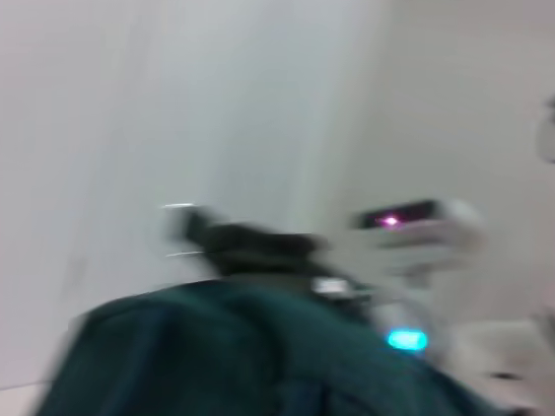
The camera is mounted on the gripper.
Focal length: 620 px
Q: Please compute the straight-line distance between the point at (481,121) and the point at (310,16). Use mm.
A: 654 millimeters.
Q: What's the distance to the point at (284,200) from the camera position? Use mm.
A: 1135 millimeters.
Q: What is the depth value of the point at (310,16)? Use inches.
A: 40.0 inches.
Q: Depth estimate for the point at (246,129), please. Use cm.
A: 91.1 centimeters.
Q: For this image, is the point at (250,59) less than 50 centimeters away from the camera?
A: Nope.
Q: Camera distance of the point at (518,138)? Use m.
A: 1.488 meters.
